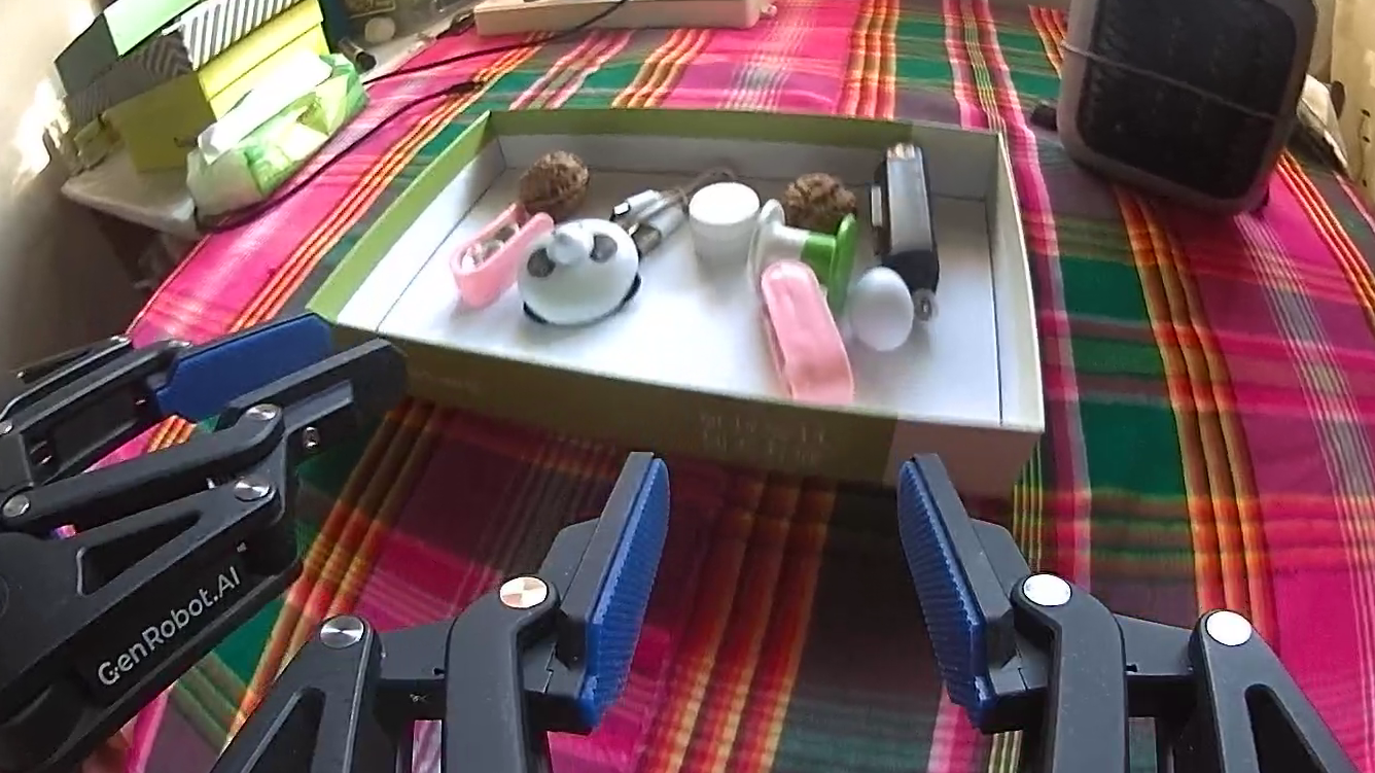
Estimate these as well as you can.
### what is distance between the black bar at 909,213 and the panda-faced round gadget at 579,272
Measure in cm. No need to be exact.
12cm

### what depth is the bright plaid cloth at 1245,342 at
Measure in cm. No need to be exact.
20cm

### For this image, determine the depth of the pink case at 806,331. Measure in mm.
185mm

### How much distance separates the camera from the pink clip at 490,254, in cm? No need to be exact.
24cm

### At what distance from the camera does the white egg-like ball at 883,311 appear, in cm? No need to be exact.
19cm

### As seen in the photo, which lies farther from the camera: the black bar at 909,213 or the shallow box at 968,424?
The black bar

